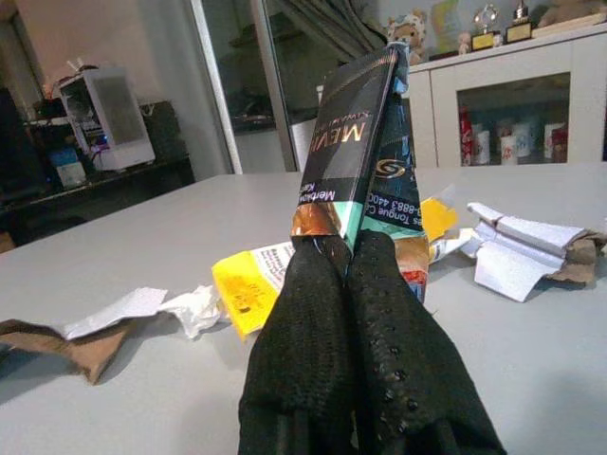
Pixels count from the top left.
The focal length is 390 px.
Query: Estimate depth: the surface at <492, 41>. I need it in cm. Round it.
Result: 114 centimetres
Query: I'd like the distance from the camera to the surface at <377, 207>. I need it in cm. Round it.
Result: 12 centimetres
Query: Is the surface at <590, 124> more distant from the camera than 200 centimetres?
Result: No
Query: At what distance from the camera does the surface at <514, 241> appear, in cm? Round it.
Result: 32 centimetres
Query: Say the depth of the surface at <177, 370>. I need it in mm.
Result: 282 millimetres
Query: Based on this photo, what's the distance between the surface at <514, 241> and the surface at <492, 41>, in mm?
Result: 1072 millimetres
